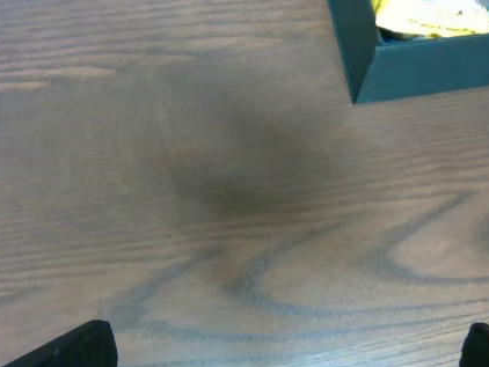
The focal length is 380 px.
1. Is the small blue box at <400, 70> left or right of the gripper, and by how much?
Right: 8.9 cm.
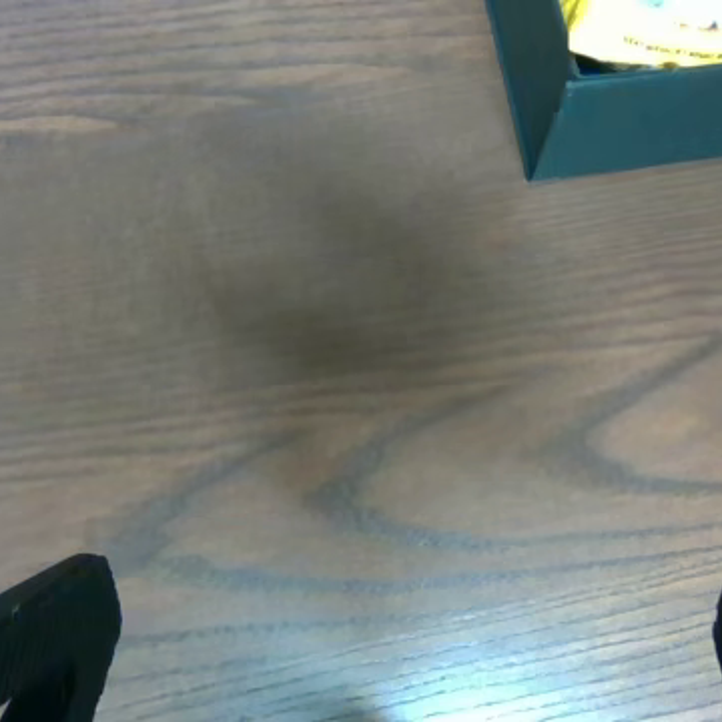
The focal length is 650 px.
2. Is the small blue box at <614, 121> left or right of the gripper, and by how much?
Right: 9.1 cm.
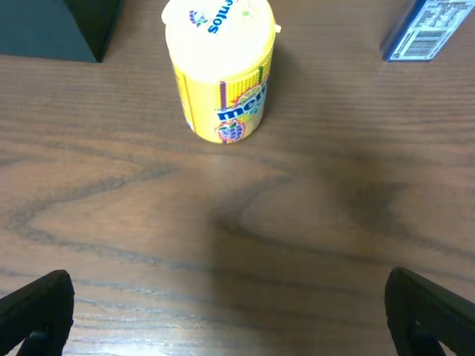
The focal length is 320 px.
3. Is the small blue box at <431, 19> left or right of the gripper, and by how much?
Right: 13.9 cm.
